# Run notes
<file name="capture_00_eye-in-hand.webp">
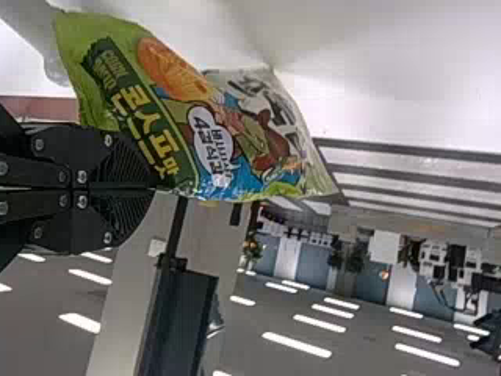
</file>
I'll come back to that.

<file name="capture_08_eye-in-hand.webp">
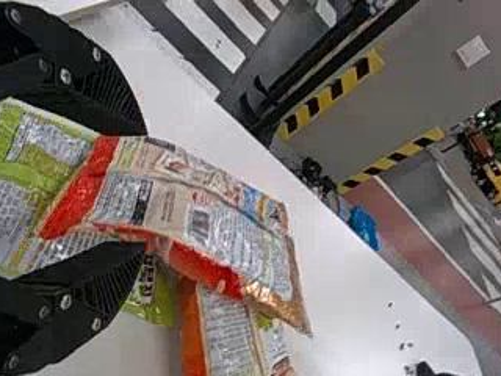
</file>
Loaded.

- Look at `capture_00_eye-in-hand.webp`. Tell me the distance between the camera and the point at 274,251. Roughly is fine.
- 14.8 metres
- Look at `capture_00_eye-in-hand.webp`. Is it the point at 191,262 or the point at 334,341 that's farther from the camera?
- the point at 334,341
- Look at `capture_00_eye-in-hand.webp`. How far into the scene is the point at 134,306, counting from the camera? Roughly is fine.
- 2.5 metres
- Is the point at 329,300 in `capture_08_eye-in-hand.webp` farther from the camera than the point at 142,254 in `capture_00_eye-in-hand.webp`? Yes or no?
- no
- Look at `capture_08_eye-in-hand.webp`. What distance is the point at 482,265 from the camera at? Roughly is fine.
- 5.0 metres
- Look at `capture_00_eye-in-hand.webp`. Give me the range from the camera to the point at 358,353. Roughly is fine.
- 6.3 metres
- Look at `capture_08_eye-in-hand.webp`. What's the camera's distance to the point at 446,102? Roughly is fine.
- 2.0 metres
